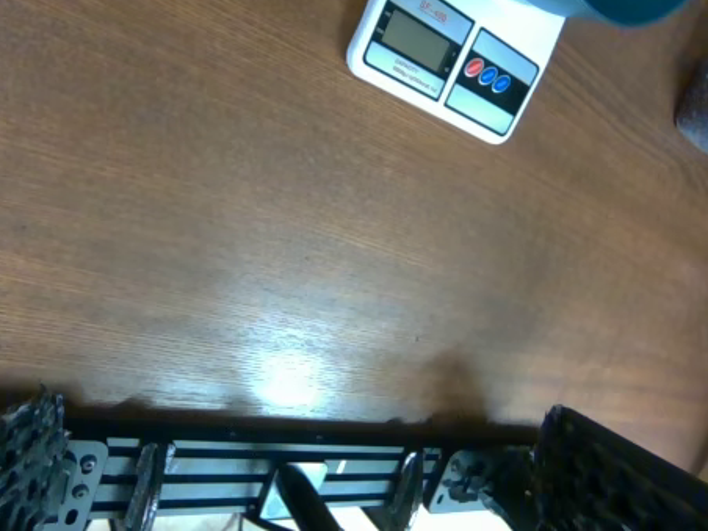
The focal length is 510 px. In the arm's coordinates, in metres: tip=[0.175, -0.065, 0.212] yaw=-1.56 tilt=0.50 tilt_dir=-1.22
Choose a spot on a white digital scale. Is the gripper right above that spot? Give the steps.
White digital scale: pixel (451, 46)
Where the gripper would land: (124, 202)
Offset right in the picture ≈ 0.210 m
Offset up in the picture ≈ 0.092 m
Picture right, in the arm's axes = (cos(yaw), sin(yaw)) = (cos(-1.56), sin(-1.56)) = (0.011, -1.000)
Picture up, in the arm's axes = (-sin(yaw), cos(yaw)) = (1.000, 0.011)
Move = offset right × picture right + offset up × picture up = 0.210 × (0.011, -1.000) + 0.092 × (1.000, 0.011) = (0.094, -0.209) m
New position = tip + move = (0.175, -0.065) + (0.094, -0.209) = (0.269, -0.274) m
Distance to move = √(0.094² + (-0.209)²) = 0.229 m
Lined up (within 0.02 m)? 0.229 ≥ 0.02, so no
